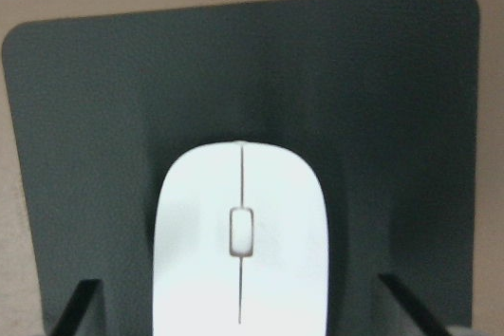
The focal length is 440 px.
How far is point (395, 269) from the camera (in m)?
0.166
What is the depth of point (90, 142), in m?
0.162
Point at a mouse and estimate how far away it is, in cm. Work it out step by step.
Location: (241, 279)
Edge pixels: (154, 248), (327, 248)
Apparent span = 327 - 154 = 173 px
Actual span ≈ 5.7 cm
Depth = focal length * actual span / apparent span = 440 * 5.7 / 173 = 14.5 cm
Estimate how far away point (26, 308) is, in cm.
17.6
